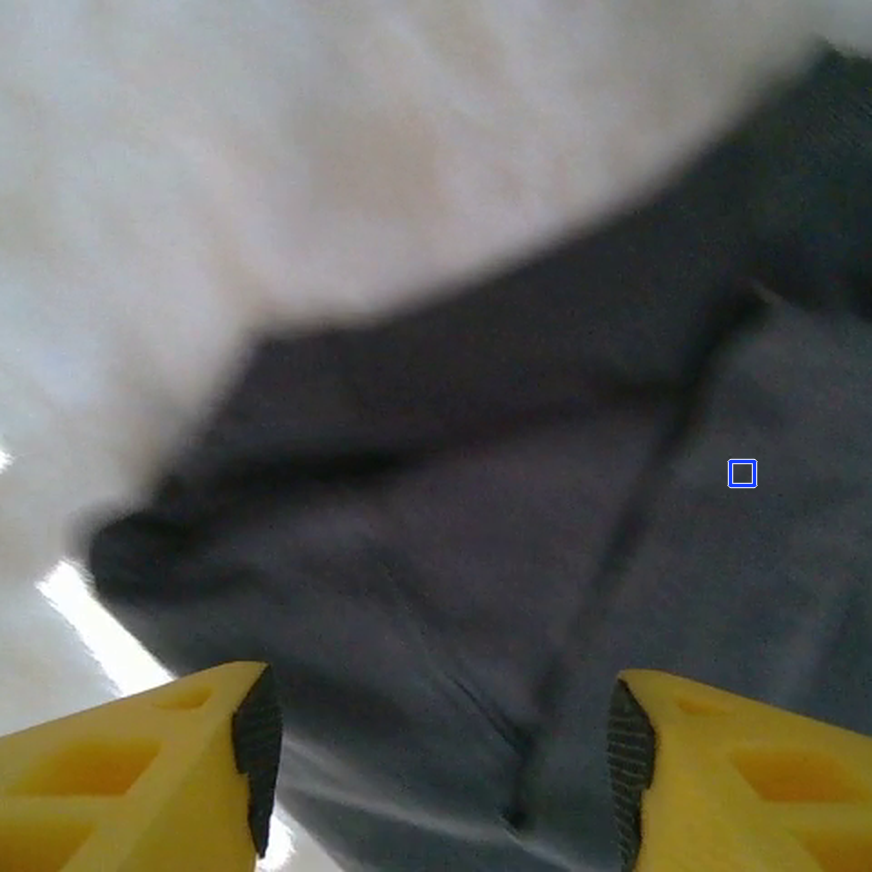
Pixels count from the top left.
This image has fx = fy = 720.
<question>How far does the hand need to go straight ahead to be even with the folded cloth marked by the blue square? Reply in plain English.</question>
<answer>107 millimeters along the approach axis.</answer>
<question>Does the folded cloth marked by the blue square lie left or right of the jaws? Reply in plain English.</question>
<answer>That's right.</answer>
